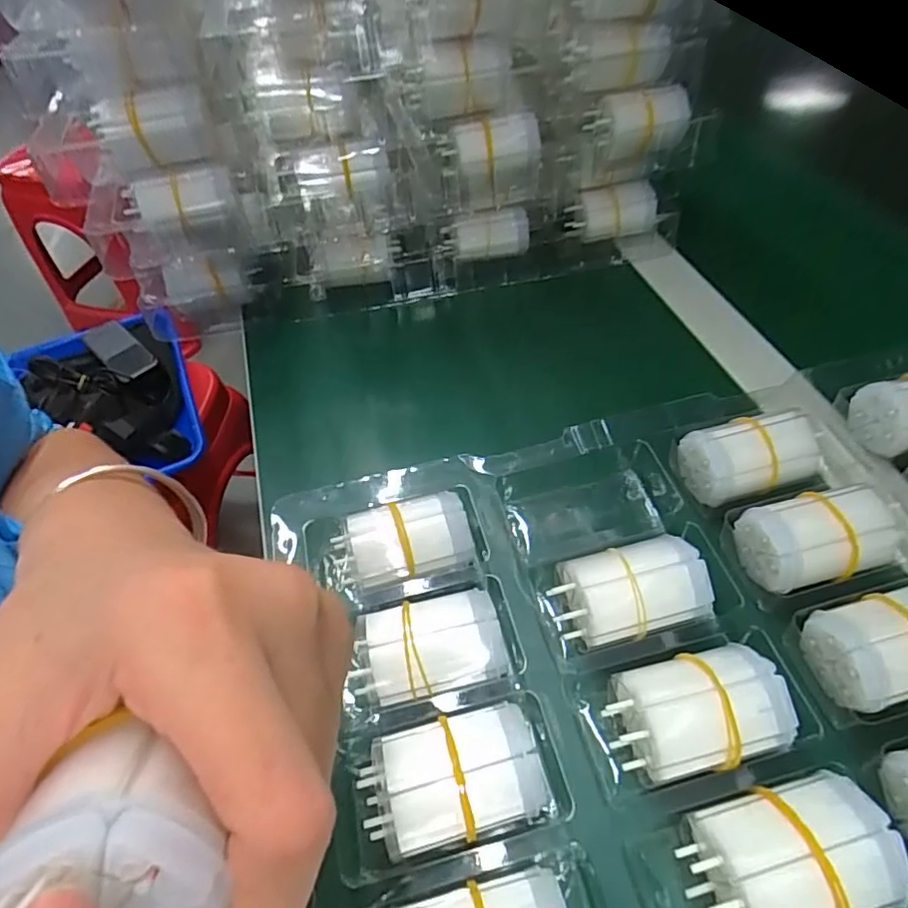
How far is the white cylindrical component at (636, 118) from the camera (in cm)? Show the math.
Endpoints: (593, 130), (691, 114)
Physical size ~ 6.8 cm
Apparent size = sqrt((691 - 593)**2 + (130 - 114)**2) = 99 px
Focal length ~ 570 px
Depth = focal length * physical size / apparent size = 570 * 6.8 / 99 = 39.2 cm
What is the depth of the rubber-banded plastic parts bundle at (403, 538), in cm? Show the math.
Endpoints: (347, 550), (469, 525)
Physical size ~ 5.9 cm
Apparent size = sqrt((469 - 347)**2 + (550 - 525)**2) = 125 px
Depth = focal length * physical size / apparent size = 570 * 5.9 / 125 = 26.9 cm
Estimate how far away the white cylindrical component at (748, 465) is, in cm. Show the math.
Endpoints: (681, 476), (815, 435)
Physical size ~ 7.2 cm
Apparent size = sqrt((815 - 681)**2 + (476 - 435)**2) = 140 px
Depth = focal length * physical size / apparent size = 570 * 7.2 / 140 = 29.3 cm
